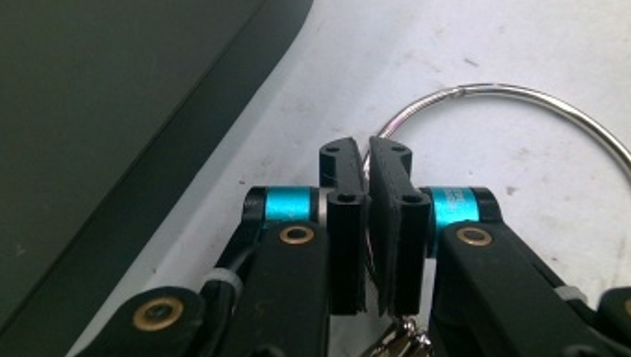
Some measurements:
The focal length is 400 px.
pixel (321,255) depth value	6.7 centimeters.
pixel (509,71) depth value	13.1 centimeters.
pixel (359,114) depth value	12.5 centimeters.
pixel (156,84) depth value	12.6 centimeters.
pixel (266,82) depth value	12.9 centimeters.
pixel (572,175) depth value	11.9 centimeters.
